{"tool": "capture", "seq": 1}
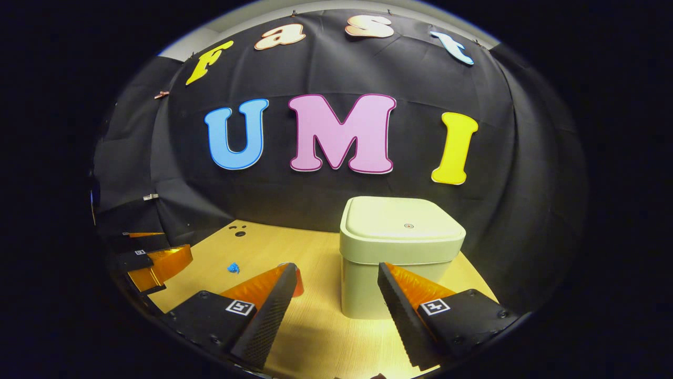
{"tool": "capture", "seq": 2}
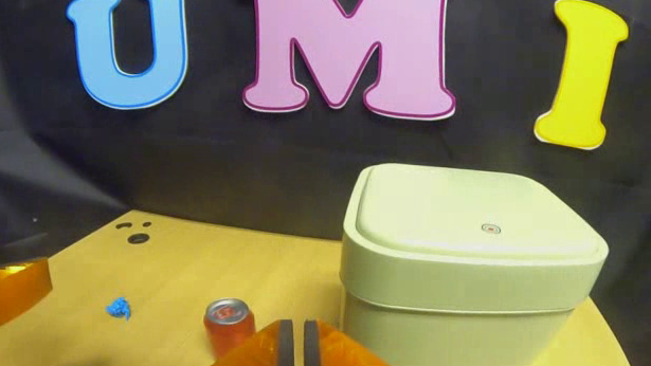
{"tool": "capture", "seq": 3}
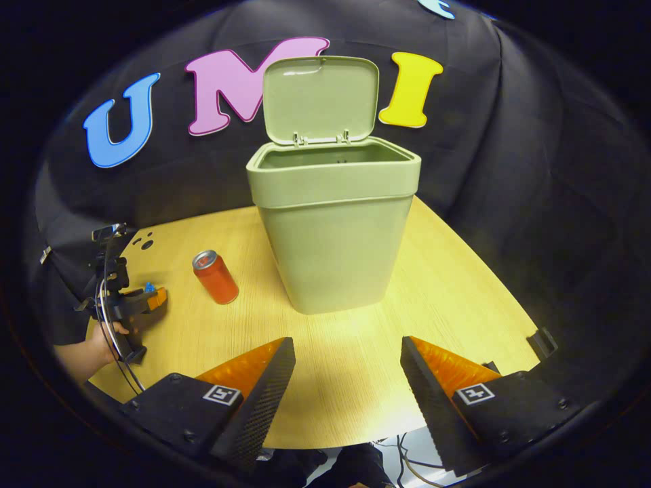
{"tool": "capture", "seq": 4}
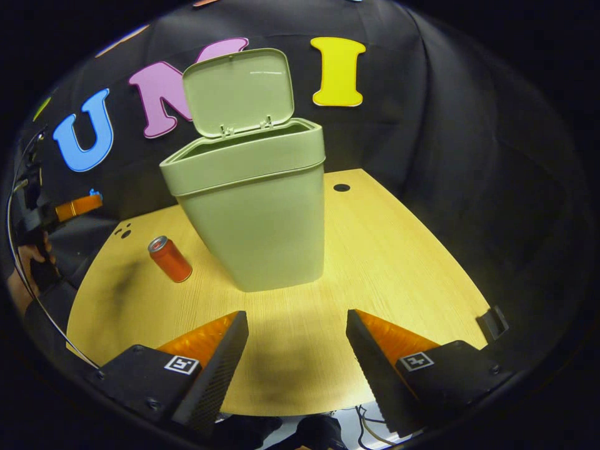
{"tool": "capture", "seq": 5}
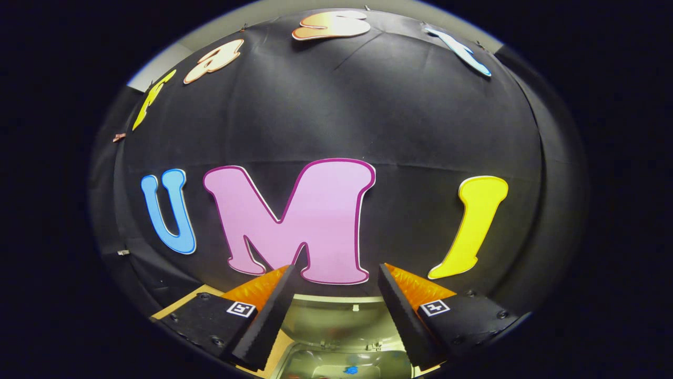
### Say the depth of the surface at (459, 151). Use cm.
Approximately 23 cm.

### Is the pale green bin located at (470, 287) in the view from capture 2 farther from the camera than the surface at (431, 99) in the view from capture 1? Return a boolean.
False

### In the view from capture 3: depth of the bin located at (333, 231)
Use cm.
Approximately 26 cm.

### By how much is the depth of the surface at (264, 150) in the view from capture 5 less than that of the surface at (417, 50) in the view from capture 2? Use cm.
21 cm.

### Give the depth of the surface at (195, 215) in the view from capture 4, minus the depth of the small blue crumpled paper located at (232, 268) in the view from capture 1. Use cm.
-21 cm.

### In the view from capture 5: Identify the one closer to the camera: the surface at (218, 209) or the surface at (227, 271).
The surface at (218, 209).

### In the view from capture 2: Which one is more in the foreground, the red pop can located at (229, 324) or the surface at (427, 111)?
The red pop can located at (229, 324).

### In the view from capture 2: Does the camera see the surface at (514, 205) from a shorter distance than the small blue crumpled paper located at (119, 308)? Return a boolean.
True

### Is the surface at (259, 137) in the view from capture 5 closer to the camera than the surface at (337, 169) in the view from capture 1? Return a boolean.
True

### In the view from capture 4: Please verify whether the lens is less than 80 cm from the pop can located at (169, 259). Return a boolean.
True

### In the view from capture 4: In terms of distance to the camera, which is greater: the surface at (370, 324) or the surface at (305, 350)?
The surface at (305, 350).

